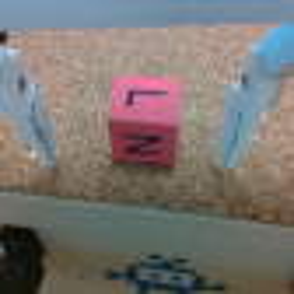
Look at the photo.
Could you tell me whether the small pink cube would fit into a gap 5.4 cm wide?
[A] Yes
[B] No
[A]
Report the depth value at the small pink cube.
[A] 9.3 cm
[B] 18.2 cm
[B]
